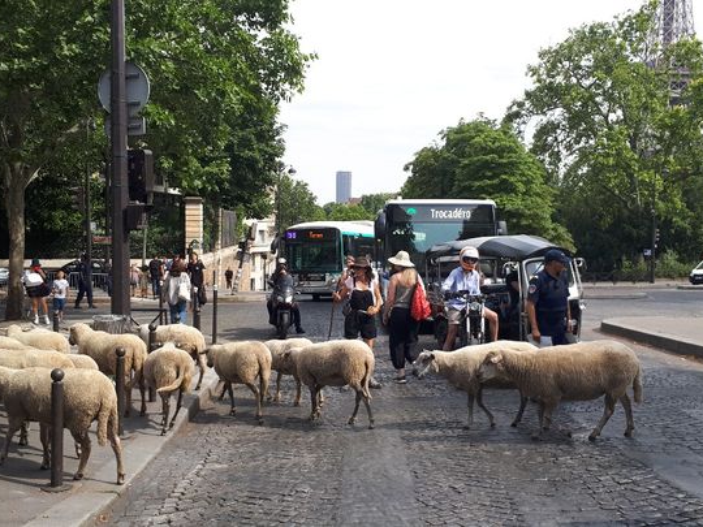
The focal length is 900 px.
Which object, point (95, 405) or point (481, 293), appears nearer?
point (95, 405)

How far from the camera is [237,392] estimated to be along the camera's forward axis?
12.3 meters

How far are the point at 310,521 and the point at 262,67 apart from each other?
23.0 metres

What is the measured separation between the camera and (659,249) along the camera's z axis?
2824 inches

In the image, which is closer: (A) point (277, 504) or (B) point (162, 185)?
(A) point (277, 504)

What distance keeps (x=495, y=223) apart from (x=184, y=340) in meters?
12.0

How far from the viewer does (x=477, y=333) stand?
543 inches

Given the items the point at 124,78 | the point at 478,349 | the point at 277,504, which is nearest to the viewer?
the point at 277,504

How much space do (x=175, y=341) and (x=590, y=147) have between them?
52.7 metres

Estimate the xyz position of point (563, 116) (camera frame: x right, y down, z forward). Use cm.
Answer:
(1451, -1008, 6103)

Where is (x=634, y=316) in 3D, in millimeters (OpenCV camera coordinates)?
(7863, 1483, 24672)

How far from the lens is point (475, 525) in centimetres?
571

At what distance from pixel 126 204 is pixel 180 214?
34.7m

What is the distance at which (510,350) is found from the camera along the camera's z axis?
28.6 feet

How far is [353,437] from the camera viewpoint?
8737mm

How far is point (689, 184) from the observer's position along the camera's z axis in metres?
61.7

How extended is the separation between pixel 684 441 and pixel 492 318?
518 centimetres

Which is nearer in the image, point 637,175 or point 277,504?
point 277,504

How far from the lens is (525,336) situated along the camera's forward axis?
14.2 meters

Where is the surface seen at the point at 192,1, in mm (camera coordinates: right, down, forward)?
(-4275, -7020, 24129)

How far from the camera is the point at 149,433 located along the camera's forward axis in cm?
895

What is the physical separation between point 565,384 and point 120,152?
698 centimetres

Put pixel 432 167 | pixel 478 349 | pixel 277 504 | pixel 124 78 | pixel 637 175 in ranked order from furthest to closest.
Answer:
pixel 432 167 → pixel 637 175 → pixel 124 78 → pixel 478 349 → pixel 277 504
